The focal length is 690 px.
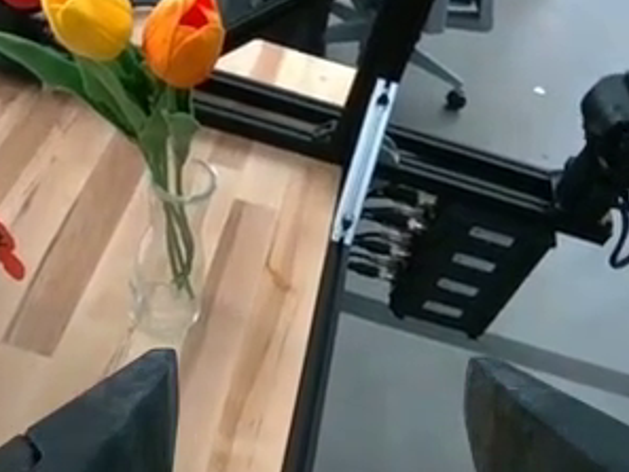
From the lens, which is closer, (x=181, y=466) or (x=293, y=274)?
(x=181, y=466)

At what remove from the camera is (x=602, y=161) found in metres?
0.673

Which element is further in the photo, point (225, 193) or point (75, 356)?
point (225, 193)

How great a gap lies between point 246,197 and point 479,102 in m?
2.092

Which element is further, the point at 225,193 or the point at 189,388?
the point at 225,193

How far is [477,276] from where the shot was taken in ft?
2.555

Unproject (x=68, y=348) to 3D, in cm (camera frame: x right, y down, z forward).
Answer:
(-18.4, 8.4, 49.8)

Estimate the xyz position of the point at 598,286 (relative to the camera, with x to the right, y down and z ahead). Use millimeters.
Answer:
(832, 153, 2070)

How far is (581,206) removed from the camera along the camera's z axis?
71.1cm

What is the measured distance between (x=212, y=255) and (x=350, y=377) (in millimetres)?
1097

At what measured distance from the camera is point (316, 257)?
2.058 ft

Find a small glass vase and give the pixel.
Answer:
[170,265]

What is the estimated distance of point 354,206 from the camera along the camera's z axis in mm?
642

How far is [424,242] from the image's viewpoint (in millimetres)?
762

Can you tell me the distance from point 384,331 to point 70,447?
1710 mm

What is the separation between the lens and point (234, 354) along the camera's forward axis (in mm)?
533

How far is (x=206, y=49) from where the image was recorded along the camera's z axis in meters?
0.274

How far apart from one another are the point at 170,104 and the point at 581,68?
9.553 feet
